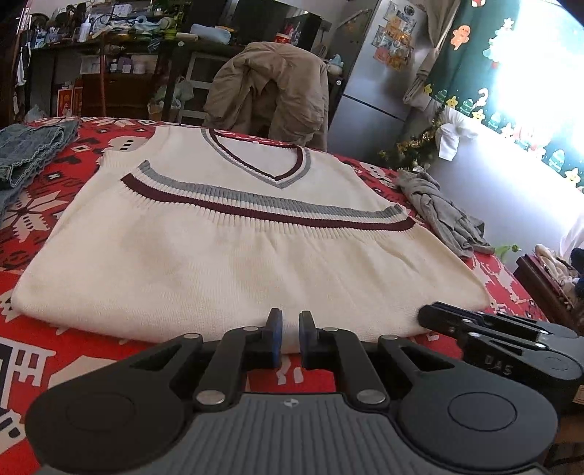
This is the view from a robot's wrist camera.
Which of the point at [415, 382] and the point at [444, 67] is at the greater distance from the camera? the point at [444, 67]
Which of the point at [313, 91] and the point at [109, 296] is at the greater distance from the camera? the point at [313, 91]
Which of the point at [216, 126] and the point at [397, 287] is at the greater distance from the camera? the point at [216, 126]
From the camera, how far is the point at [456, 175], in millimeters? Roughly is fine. 1244 millimeters
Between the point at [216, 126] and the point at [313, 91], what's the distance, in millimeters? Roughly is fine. 428 millimeters
